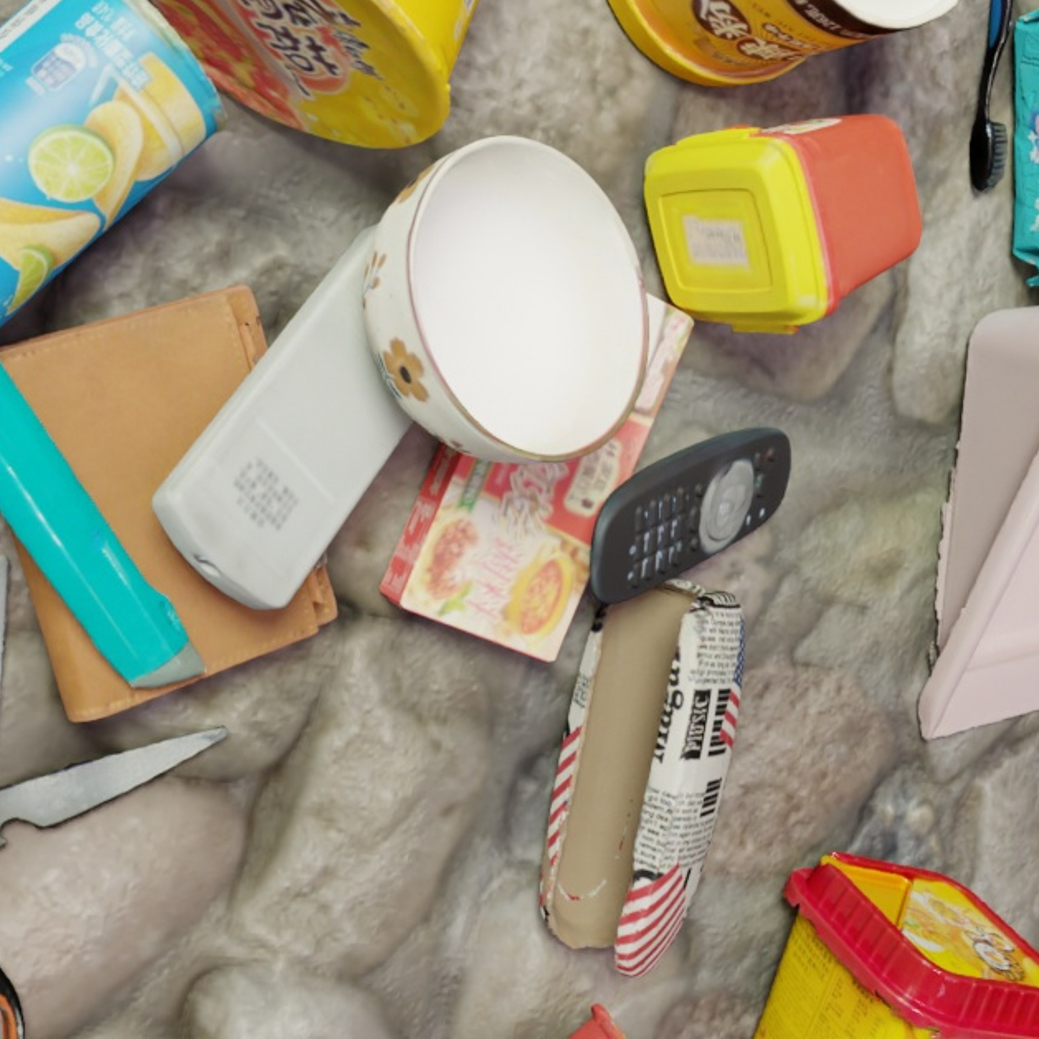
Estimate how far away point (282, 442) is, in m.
0.526
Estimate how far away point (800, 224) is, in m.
0.566
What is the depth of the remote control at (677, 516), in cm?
62.4
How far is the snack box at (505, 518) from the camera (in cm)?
60.4
